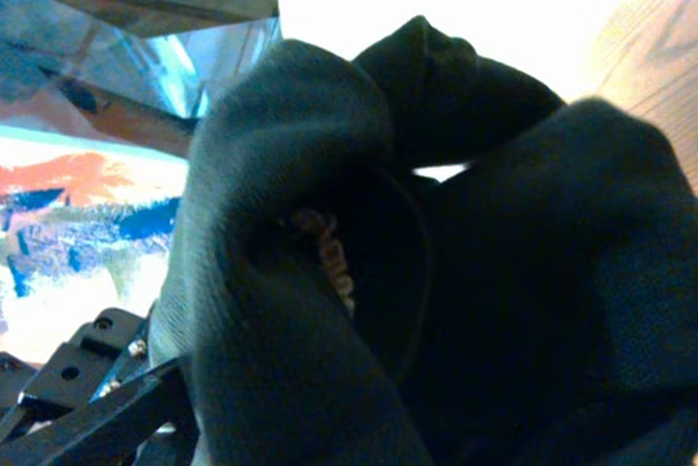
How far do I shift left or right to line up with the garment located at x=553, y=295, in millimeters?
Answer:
34 right
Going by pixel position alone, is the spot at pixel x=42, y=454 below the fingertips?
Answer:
yes
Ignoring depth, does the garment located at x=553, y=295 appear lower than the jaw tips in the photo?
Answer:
no
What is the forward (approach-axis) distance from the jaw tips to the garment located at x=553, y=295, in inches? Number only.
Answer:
0.4
